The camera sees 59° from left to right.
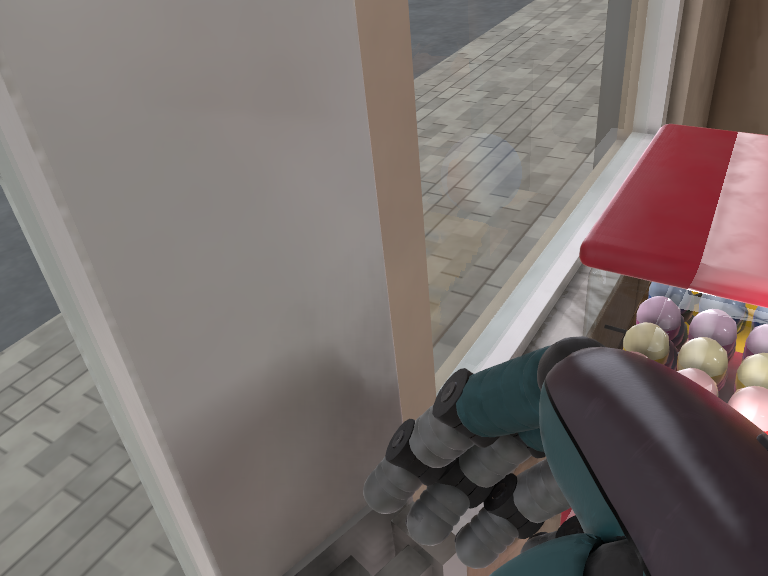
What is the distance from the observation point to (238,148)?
15.2 cm

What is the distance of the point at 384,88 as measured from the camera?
51.2cm

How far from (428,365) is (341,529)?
1.573 feet

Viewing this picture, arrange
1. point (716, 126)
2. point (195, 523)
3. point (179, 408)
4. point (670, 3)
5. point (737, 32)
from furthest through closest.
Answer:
point (716, 126)
point (737, 32)
point (670, 3)
point (195, 523)
point (179, 408)

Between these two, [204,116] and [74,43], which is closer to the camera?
[74,43]

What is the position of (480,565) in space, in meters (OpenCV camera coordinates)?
(0.029, 0.083, 0.201)

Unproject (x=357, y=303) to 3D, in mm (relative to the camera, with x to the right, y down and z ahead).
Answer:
(-8, 5, 200)

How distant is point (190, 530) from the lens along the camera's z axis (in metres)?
0.199

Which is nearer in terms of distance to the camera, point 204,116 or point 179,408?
point 204,116

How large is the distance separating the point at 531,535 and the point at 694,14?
169.0cm

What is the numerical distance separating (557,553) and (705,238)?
0.496 m

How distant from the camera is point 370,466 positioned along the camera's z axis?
0.237 metres

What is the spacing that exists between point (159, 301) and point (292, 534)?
106 mm

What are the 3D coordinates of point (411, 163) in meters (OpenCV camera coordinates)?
(0.024, -0.107, 0.576)

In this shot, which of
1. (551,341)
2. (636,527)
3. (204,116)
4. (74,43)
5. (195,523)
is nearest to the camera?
(636,527)

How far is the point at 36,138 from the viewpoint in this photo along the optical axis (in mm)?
122

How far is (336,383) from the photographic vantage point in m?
0.207

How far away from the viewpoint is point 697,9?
156.3 centimetres

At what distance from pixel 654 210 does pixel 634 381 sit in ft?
1.634

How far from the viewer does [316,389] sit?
0.202 m

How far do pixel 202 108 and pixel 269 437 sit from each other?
0.319 feet

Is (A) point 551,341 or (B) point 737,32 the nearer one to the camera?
(A) point 551,341

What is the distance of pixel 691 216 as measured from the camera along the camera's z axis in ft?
1.826
